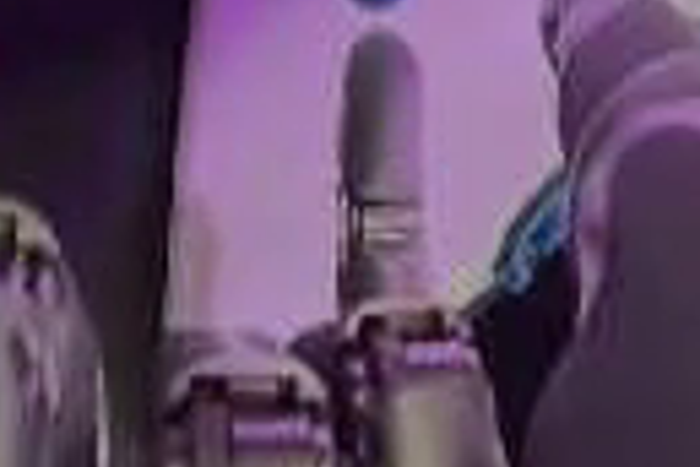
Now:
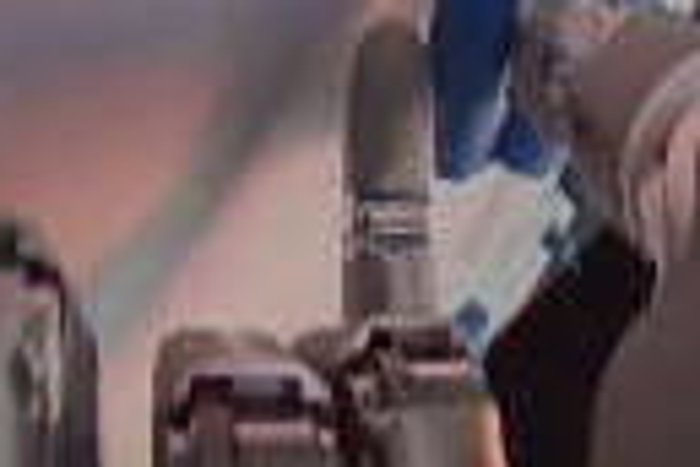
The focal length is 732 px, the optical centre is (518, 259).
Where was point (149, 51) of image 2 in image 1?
out of view
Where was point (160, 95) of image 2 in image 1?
out of view
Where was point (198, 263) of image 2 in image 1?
out of view
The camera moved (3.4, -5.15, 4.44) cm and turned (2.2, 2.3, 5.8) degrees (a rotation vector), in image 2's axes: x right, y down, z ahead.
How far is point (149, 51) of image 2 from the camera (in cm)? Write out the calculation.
In image 1: out of view, so can't triangulate
Depth by eye ~ 9.3 cm
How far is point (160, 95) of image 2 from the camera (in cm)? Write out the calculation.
In image 1: out of view, so can't triangulate
Depth by eye ~ 10.0 cm
